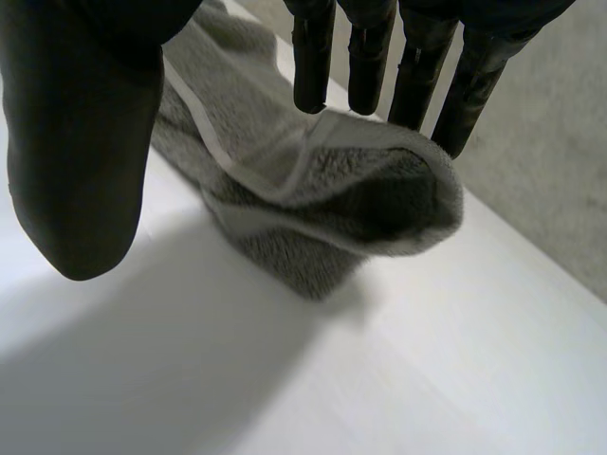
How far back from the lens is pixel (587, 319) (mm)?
469 mm.

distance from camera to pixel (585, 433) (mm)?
253 mm from the camera.

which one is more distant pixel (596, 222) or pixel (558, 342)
Pixel (596, 222) is the farther one.

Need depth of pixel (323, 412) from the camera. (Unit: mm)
About 151 mm from the camera.

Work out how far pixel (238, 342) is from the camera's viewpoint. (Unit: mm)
I'd estimate 156 mm.

